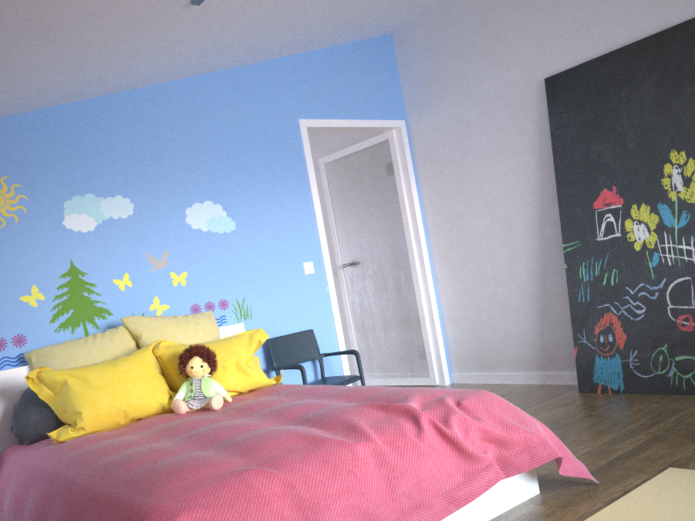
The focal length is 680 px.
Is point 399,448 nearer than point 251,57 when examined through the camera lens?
Yes

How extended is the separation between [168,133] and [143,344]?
137 centimetres

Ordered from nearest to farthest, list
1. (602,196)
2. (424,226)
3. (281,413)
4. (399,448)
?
(399,448) < (281,413) < (602,196) < (424,226)

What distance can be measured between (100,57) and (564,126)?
277 cm

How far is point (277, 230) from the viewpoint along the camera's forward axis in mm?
4612

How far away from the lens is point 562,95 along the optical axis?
439cm

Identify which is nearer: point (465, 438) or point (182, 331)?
point (465, 438)

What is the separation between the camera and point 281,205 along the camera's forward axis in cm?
466

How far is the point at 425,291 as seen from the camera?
5.45 meters

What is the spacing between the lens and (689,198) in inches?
149

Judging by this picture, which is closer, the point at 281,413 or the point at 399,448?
the point at 399,448

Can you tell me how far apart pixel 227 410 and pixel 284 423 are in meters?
0.54

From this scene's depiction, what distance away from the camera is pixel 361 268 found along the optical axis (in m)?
5.93

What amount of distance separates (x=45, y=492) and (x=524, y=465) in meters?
1.75

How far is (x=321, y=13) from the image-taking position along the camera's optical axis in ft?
13.3

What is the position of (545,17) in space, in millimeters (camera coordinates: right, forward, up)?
(1260, 4483, 1545)

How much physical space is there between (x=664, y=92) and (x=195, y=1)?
2.58m

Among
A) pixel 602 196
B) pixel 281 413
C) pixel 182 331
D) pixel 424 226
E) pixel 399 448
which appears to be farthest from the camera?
pixel 424 226

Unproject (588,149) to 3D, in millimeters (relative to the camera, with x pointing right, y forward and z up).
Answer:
(1468, 4255, 672)

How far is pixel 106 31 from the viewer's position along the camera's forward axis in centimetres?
294

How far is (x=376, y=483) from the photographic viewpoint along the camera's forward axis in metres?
2.13

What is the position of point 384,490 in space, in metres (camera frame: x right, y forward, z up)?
(0.12, 2.13, -0.73)

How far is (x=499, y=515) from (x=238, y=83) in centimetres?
324
